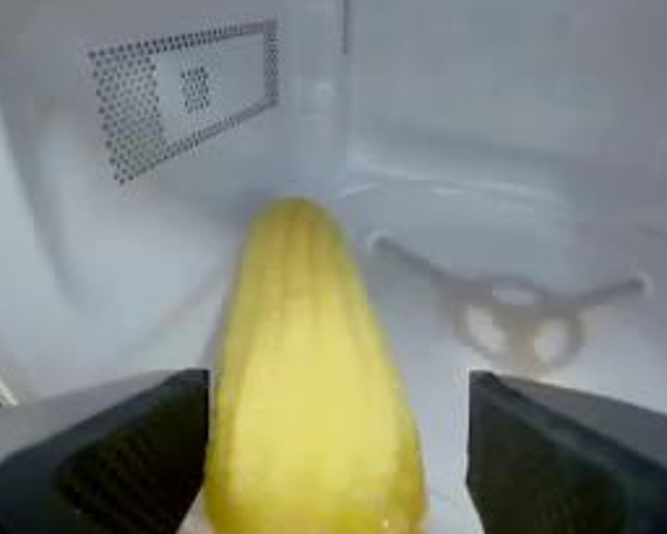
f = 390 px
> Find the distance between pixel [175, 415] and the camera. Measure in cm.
8.2
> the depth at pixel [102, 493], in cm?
5.9
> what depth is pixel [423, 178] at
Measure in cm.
30.3
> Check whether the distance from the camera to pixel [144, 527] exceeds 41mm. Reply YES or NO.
YES
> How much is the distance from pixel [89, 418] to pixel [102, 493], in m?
0.014
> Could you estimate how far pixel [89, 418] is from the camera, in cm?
6.6
